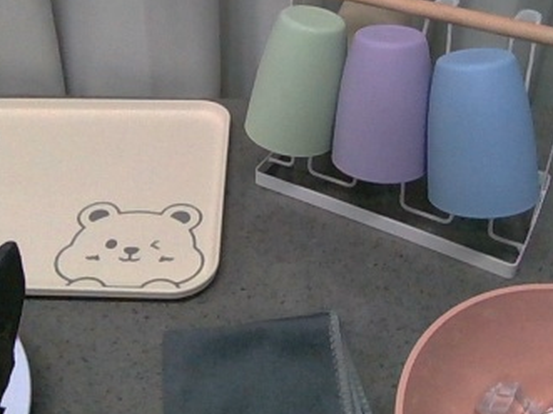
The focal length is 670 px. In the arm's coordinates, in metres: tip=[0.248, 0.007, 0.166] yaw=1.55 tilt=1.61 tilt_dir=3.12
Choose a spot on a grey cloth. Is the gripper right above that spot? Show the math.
Grey cloth: at (263, 403)
Where the gripper would land: below the image
Offset right in the image ≈ 0.003 m
Offset up in the image ≈ 0.192 m
Image right, in the arm's axes = (cos(yaw), sin(yaw)) = (cos(1.55), sin(1.55)) = (0.021, 1.000)
Image up, in the arm's axes = (-sin(yaw), cos(yaw)) = (-1.000, 0.021)
Move = offset right × image right + offset up × image up = 0.003 × (0.021, 1.000) + 0.192 × (-1.000, 0.021) = (-0.192, 0.007) m
Goal = tip + move = (0.248, 0.007) + (-0.192, 0.007) = (0.056, 0.014) m
Distance to move = √((-0.192)² + 0.007²) = 0.192 m
Lined up (within 0.02 m)? 0.192 ≥ 0.02, so no
